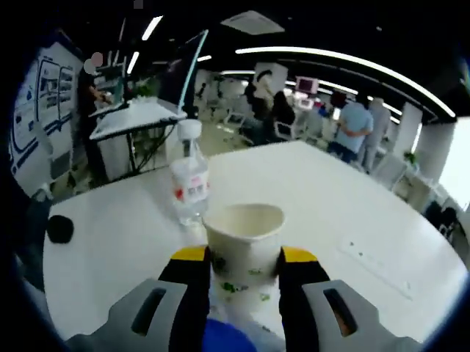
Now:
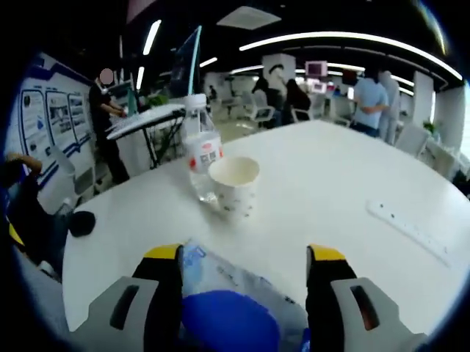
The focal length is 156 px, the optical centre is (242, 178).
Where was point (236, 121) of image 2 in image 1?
[217, 123]
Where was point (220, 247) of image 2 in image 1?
hidden
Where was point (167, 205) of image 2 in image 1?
[148, 224]
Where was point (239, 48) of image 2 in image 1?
[236, 51]
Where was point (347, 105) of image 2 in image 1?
[330, 124]
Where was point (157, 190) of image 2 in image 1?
[137, 204]
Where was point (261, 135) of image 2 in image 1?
[245, 152]
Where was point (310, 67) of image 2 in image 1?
[301, 82]
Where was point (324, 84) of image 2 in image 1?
[311, 101]
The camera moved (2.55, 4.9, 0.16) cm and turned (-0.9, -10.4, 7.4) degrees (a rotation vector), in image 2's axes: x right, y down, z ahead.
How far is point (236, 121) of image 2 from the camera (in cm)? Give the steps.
Same point in image 1: (217, 123)
Lens distortion: small
With the camera's turn undone = (217, 123) rotated by (0.9, 10.4, -7.4) degrees = (238, 123)
Parallax in x = 238 - 236 = 2 px, too small to triangulate
Estimated depth: about 389.6 cm
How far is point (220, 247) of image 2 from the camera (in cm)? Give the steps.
Same point in image 1: hidden, so can't triangulate
Estimated depth: about 19.2 cm
